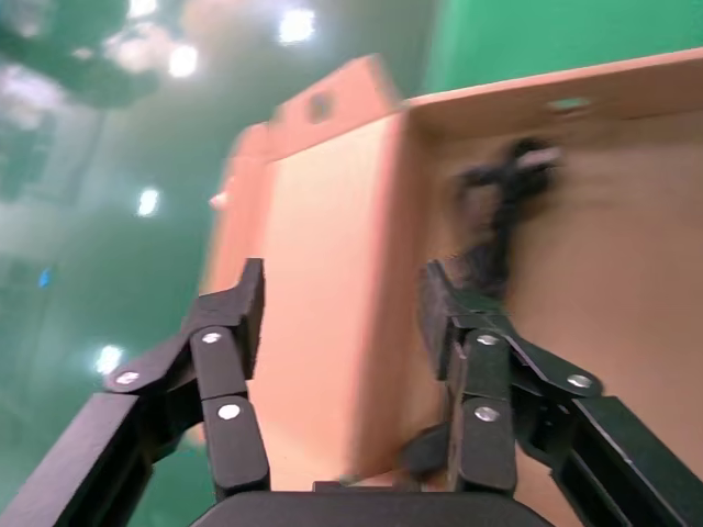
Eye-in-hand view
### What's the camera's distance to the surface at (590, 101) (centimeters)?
27.8

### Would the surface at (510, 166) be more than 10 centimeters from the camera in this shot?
Yes.

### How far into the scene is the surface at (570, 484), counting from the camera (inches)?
4.2

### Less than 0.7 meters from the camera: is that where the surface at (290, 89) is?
Yes.

